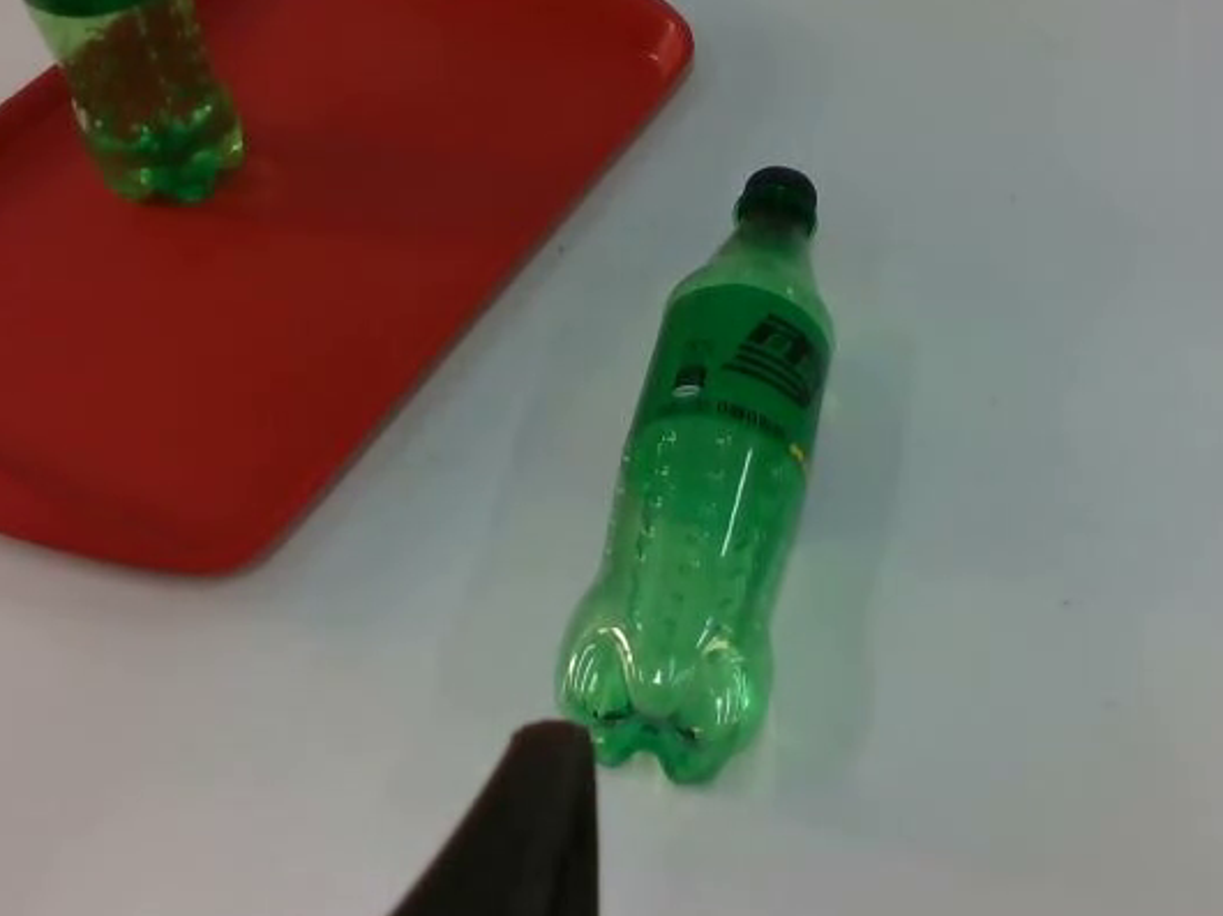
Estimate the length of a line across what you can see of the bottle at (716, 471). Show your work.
Physical size ≈ 5.9 cm
Endpoints: (625, 451), (805, 491)
Apparent size = √((805 - 625)² + (491 - 451)²) = 184 px
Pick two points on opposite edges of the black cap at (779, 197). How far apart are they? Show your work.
Physical size ≈ 2.7 cm
Endpoints: (744, 190), (814, 204)
Apparent size = √((814 - 744)² + (204 - 190)²) = 71 px
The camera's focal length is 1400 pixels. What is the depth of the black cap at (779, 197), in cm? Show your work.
Distance from the camera = focal length × physical size / apparent size = 1400 × 2.7 / 71 = 53.2 cm
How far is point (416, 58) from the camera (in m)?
0.659
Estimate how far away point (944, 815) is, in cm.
41.2
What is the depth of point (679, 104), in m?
0.635
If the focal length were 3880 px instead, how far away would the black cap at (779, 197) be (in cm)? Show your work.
Distance from the camera = focal length × physical size / apparent size = 3880 × 2.7 / 71 = 147.5 cm
